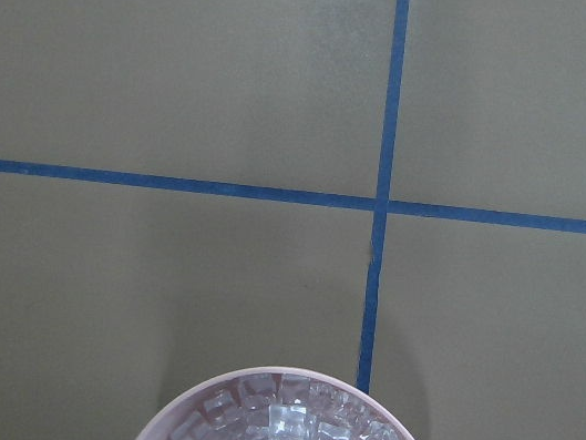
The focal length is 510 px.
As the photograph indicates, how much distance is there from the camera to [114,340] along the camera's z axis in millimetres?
407

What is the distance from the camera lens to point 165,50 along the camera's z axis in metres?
0.42

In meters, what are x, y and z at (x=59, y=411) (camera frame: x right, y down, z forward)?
(-0.183, 0.150, 0.406)

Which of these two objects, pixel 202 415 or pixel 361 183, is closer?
pixel 202 415

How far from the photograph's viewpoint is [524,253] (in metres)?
0.39

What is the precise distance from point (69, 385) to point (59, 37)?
0.28m

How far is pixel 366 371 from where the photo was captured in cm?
39.1

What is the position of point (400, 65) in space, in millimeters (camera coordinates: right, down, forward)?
(86, -123, 406)

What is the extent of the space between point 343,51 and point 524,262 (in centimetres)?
21.7

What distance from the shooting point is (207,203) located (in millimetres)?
410

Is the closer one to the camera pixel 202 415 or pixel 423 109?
pixel 202 415

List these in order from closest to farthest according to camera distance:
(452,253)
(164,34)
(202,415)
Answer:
(202,415) → (452,253) → (164,34)

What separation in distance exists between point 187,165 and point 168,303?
110 millimetres

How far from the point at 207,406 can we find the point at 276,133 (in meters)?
0.21

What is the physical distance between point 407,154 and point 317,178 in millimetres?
73

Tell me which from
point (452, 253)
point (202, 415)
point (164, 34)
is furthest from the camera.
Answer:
point (164, 34)

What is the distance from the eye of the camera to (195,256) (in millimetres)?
407

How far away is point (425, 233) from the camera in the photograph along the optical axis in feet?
1.30

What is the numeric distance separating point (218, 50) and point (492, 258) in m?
0.27

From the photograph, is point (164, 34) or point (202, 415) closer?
point (202, 415)

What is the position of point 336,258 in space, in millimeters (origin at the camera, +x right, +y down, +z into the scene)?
(34, 30, 399)

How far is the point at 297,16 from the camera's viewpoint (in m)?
0.41

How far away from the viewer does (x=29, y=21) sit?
431 millimetres
